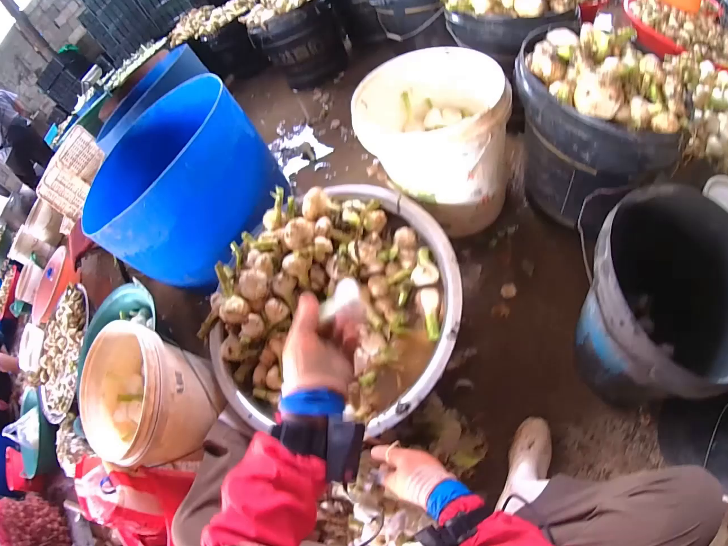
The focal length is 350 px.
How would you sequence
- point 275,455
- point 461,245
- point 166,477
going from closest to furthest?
point 275,455 < point 166,477 < point 461,245

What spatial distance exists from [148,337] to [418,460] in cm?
53.4

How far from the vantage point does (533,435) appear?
539 mm

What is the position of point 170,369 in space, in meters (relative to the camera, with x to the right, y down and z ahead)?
(-0.379, 0.184, 0.579)

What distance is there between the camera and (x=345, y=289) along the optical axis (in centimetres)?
42.5

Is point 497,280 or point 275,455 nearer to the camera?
point 275,455

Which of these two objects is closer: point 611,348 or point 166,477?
point 611,348

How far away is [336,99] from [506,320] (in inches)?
39.69

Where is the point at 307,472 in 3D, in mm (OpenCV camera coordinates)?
(-57, 191, 291)

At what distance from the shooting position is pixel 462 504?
0.332 m

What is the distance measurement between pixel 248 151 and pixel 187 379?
55.6 centimetres

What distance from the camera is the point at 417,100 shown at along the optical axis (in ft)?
2.508

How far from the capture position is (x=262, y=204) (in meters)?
0.854

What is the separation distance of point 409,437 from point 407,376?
13.2 centimetres

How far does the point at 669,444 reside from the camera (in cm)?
40.7

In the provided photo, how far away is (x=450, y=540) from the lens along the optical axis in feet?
1.059

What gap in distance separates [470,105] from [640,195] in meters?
0.526

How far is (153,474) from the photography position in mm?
506

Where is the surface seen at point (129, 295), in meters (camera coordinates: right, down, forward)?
(-0.845, 0.073, 1.029)

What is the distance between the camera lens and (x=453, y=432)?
1.970ft

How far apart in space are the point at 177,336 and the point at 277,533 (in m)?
1.008

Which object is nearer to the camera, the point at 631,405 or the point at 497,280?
the point at 631,405

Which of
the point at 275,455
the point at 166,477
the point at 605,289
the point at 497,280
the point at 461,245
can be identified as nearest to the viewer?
the point at 275,455
